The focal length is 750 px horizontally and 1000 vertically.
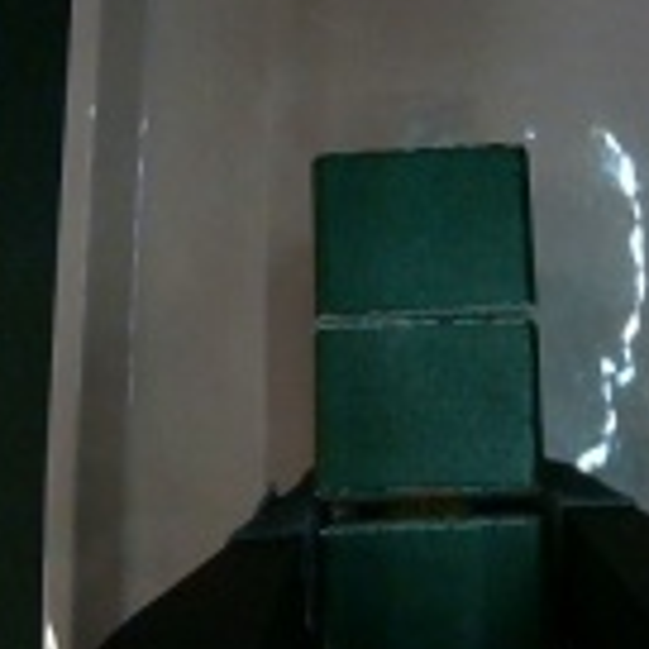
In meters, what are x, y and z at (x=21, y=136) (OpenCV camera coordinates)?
(-0.064, -0.030, 0.169)

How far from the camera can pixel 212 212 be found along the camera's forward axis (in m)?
0.160

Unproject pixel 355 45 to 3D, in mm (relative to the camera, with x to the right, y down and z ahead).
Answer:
(7, -44, 162)

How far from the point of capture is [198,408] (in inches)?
6.08

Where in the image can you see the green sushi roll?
[441,303]

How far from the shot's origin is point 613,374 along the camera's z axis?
5.89 inches

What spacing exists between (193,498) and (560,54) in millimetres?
103

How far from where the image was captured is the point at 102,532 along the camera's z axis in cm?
14.7

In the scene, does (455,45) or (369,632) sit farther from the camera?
(455,45)

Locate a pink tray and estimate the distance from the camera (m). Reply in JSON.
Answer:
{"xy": [183, 88], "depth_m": 0.164}

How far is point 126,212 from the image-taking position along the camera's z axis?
0.158 meters

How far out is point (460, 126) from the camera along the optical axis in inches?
6.24

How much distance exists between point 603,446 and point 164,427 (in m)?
0.089

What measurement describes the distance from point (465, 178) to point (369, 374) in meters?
0.026

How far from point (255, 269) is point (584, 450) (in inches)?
2.88

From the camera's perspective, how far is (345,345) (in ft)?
0.356

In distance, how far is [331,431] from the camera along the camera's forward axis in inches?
4.21

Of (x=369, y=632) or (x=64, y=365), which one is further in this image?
(x=64, y=365)
